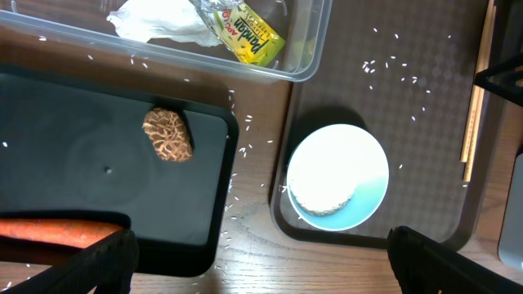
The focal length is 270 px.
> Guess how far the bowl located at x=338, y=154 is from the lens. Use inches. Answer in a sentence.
The bowl located at x=338, y=154 appears at a camera distance of 12.7 in.
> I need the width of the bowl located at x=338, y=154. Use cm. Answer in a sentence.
The breadth of the bowl located at x=338, y=154 is about 11.6 cm.
